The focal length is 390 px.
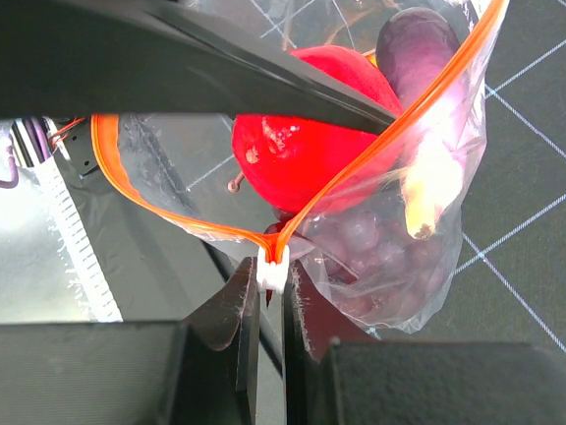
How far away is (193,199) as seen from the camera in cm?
38.9

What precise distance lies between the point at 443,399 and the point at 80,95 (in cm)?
7.1

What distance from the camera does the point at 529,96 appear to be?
34.5 centimetres

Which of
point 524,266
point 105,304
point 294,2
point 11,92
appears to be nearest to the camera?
point 11,92

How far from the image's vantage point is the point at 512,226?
0.316 m

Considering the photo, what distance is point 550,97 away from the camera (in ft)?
1.118

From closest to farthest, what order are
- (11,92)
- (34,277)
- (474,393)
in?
(474,393)
(11,92)
(34,277)

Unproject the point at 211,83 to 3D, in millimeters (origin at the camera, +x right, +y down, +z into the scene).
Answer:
(-15, -27, 81)

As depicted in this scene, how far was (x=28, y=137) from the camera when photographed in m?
0.458

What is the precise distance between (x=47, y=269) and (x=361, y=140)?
0.382m

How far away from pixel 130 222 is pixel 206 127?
5.02 inches

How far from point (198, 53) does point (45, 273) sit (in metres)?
0.408

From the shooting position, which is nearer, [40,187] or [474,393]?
[474,393]

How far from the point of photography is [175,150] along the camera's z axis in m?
0.410

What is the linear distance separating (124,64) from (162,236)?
328mm

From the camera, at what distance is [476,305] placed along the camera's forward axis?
0.305m

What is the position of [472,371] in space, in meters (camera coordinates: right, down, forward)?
(0.016, 0.013, 0.032)

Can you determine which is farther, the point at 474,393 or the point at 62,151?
the point at 62,151

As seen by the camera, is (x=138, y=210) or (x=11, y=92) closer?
(x=11, y=92)

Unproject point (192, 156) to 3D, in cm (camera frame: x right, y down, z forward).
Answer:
(-9.5, -5.8, 40.3)

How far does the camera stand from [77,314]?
375 mm

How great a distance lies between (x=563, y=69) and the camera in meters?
0.346

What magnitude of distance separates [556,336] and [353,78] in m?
0.270
